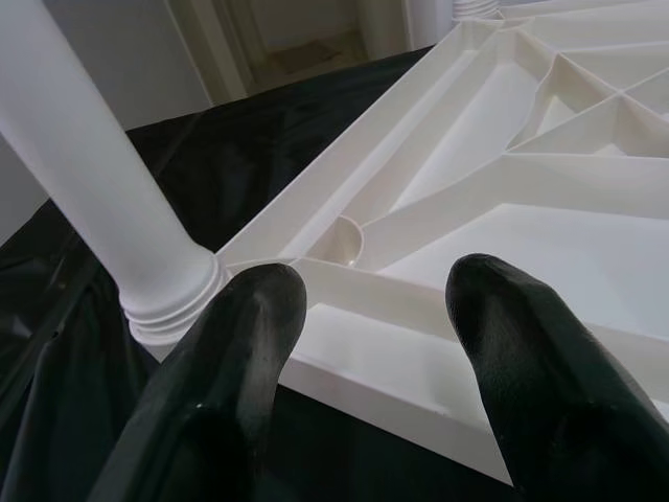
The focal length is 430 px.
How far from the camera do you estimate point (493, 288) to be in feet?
0.267

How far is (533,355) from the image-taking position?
66 millimetres

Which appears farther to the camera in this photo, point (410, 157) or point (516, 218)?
point (410, 157)

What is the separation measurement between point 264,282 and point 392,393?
0.252ft

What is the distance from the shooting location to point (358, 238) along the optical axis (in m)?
0.204

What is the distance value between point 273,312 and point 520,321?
4.4 centimetres

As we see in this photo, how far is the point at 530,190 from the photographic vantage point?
0.208 metres

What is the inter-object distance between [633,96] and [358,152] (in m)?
0.152

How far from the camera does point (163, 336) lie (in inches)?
7.63

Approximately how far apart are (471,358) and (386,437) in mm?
82

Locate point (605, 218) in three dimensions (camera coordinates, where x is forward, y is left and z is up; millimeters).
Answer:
(194, -121, 15)

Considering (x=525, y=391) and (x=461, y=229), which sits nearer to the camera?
(x=525, y=391)

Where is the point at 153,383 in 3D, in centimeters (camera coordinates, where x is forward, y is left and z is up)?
(6.3, 2.7, -2.0)

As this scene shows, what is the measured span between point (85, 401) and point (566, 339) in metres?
0.244

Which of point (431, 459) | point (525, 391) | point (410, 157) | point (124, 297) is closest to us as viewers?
point (525, 391)

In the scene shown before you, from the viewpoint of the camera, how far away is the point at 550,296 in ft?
0.241

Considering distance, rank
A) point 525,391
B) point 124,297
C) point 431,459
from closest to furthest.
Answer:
point 525,391 → point 431,459 → point 124,297

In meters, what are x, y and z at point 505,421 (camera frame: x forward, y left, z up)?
(0.076, -0.030, -0.030)

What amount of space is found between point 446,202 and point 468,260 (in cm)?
11.3

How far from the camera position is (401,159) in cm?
27.1

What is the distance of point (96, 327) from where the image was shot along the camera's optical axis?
27.6 centimetres

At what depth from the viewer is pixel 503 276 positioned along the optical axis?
3.22 inches

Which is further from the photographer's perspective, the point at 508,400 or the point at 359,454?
the point at 359,454
